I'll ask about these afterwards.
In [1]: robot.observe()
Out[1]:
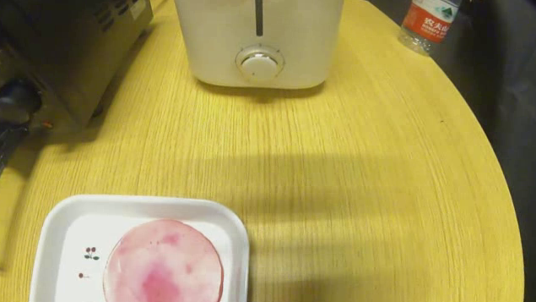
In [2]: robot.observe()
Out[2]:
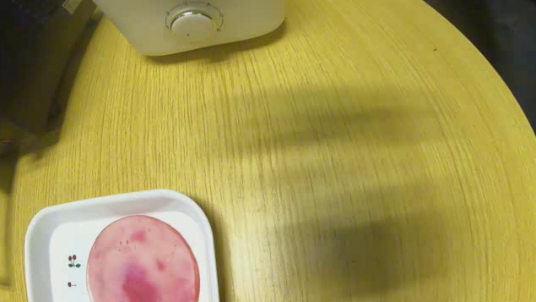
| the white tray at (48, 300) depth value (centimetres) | 11.8 |
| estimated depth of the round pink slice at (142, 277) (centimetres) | 12.7 |
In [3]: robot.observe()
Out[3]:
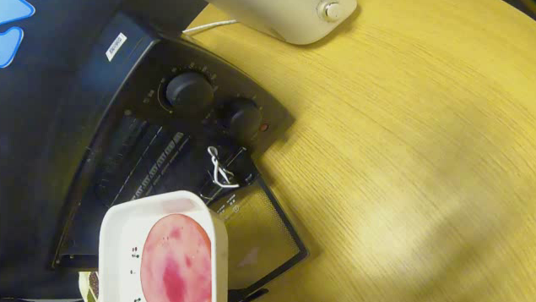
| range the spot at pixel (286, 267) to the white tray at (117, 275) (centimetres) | 15.8 |
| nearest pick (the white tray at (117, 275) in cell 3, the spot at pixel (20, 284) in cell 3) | white tray at (117, 275) in cell 3 |
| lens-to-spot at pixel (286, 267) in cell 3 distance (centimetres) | 23.8 |
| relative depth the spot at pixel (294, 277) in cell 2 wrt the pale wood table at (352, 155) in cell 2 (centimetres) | -3.3 |
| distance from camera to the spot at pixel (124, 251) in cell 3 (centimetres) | 18.8 |
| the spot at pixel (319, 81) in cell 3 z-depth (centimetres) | 31.8 |
